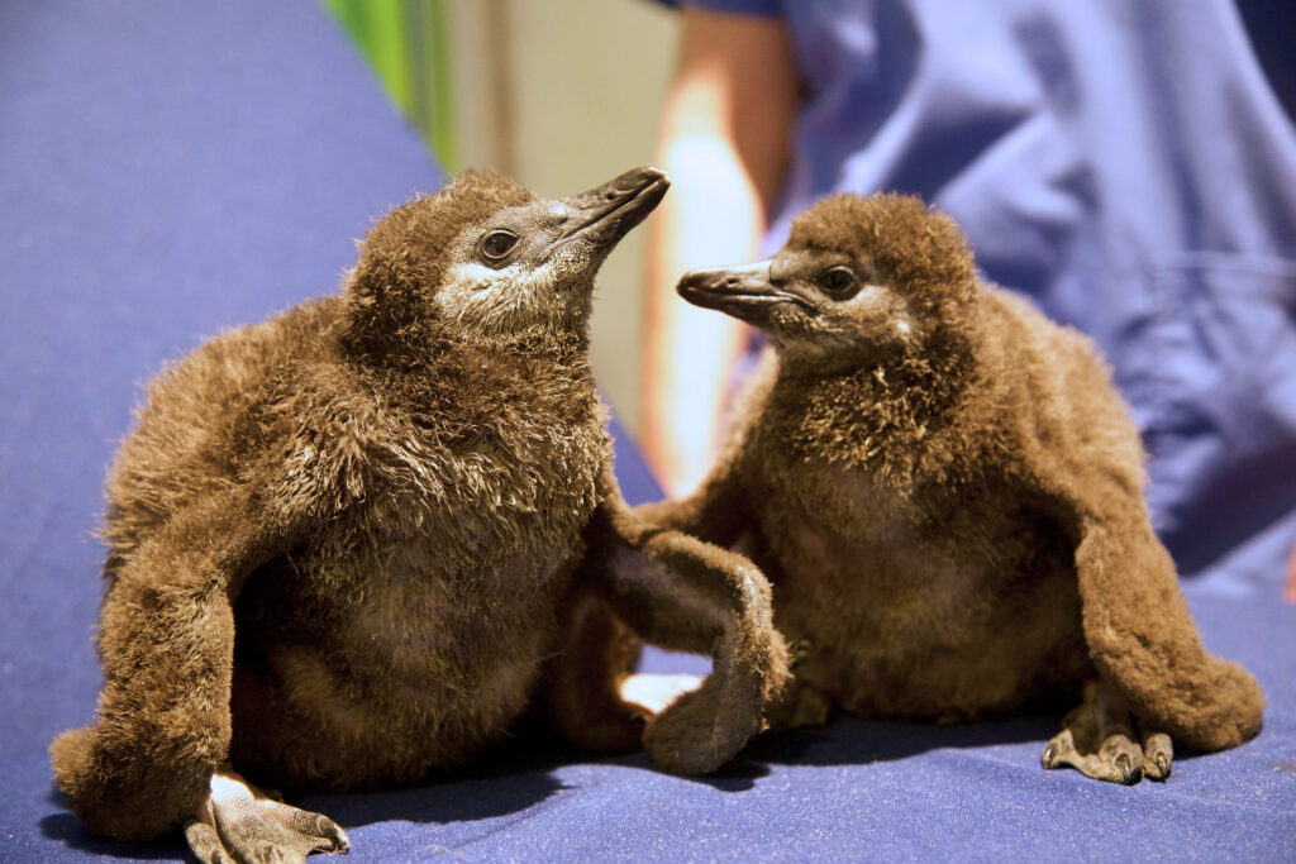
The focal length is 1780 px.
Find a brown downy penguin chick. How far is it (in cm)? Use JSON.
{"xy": [953, 500], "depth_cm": 53.7}
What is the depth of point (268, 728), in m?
0.515
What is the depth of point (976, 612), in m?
0.552
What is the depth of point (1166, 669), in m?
0.523
